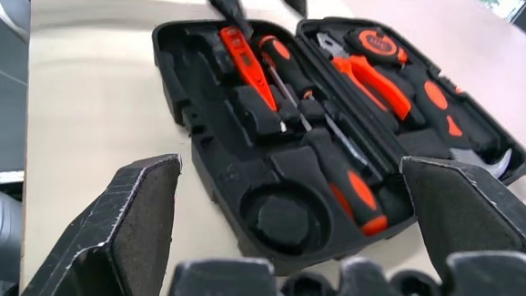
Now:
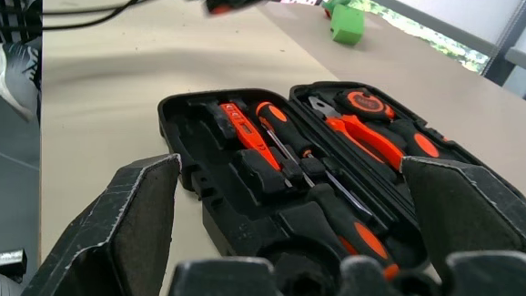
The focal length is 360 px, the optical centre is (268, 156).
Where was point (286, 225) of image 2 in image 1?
[276, 169]
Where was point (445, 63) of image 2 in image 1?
[472, 6]
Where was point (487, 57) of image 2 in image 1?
[522, 2]
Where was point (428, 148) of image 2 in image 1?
[437, 99]
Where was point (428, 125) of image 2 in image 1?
[441, 73]
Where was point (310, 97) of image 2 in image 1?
[319, 34]
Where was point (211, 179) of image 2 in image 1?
[203, 116]
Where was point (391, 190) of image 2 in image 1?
[391, 140]
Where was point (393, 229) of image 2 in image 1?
[388, 179]
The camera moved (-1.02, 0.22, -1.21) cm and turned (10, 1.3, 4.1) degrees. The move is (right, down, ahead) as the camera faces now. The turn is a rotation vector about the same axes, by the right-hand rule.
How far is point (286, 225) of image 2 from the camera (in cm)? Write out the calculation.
Match in image 1: (276, 169)
Lens distortion: small
Corrected for the turn = (276, 169) rotated by (-10, -1.3, -4.1) degrees = (271, 233)
Parallax in x = 271 - 286 = -15 px
Pixels from centre = 271 - 268 = 3 px
Depth = (focal length * move right - pixels from centre * move ahead) / parallax = (360 * (-1.02) - 3 * (-1.21)) / (-15) = (-367.2 - (-3.63)) / (-15) = -363.57 / (-15) = 24.2 cm
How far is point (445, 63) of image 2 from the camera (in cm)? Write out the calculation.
Match in image 1: (472, 6)
Lens distortion: small
Corrected for the turn = (472, 6) rotated by (-10, -1.3, -4.1) degrees = (442, 64)
Parallax in x = 442 - 445 = -3 px, too small to triangulate
Estimated depth ≈ 82.3 cm
